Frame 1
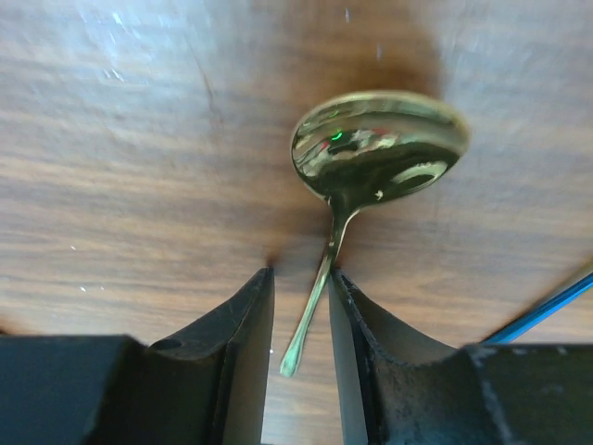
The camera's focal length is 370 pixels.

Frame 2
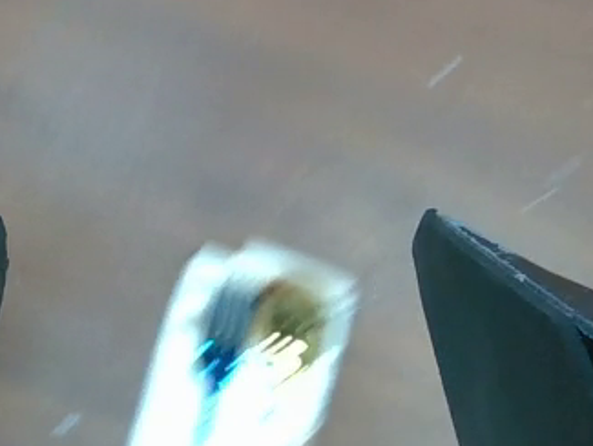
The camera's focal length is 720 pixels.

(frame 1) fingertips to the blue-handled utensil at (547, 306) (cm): 10
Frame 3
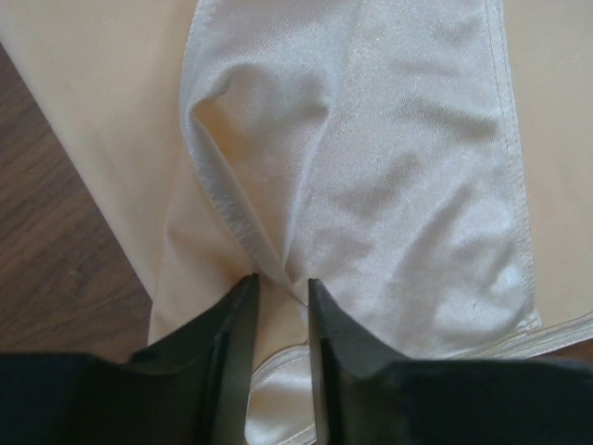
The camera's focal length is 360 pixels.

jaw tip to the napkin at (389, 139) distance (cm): 7
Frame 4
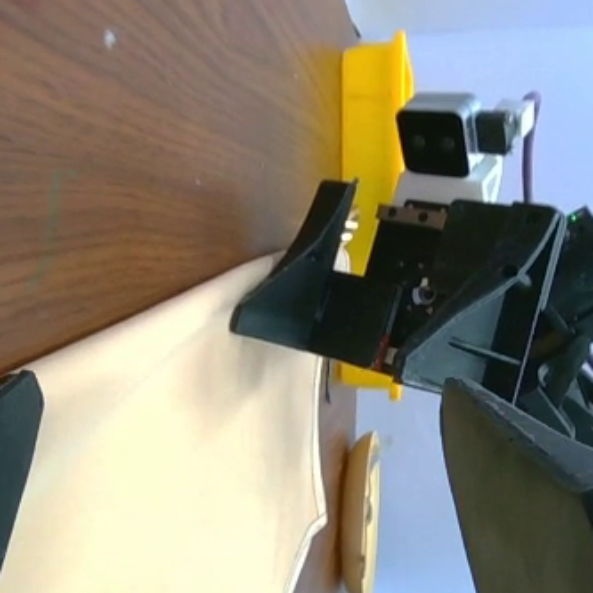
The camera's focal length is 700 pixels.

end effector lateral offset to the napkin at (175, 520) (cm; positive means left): 3
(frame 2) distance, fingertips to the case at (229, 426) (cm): 25
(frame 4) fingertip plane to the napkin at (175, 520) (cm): 3
